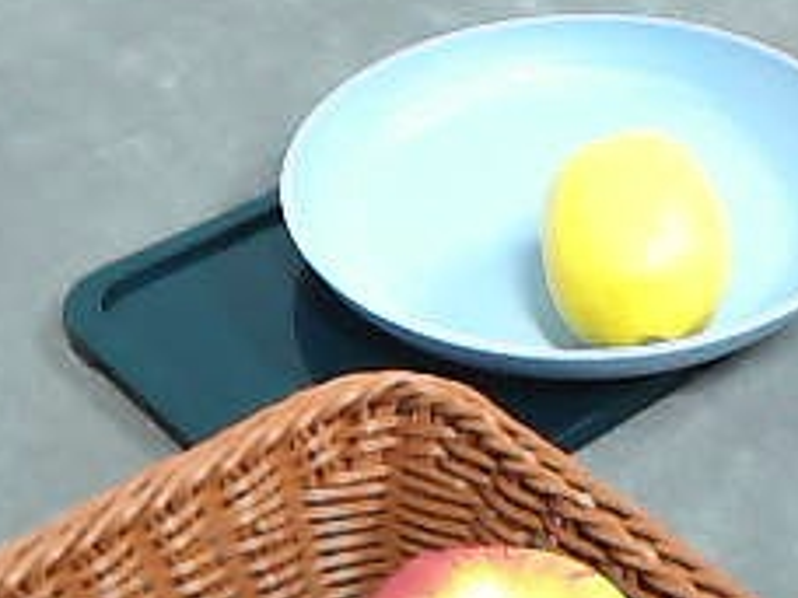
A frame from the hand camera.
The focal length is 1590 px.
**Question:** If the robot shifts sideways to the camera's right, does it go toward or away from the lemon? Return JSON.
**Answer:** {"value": "toward"}

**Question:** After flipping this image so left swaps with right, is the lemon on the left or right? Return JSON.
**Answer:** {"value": "left"}

